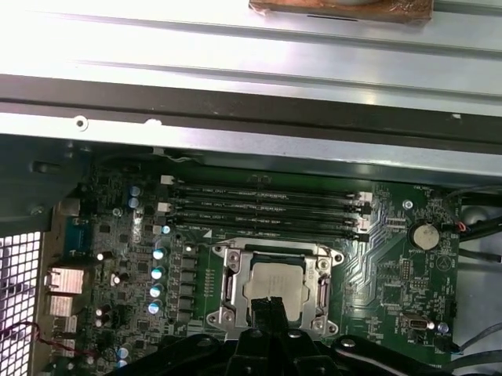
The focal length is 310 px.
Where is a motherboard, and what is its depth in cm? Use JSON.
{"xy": [173, 244], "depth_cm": 24.4}
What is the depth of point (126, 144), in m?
0.10
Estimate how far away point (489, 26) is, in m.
0.27
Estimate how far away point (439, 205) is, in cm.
24.6
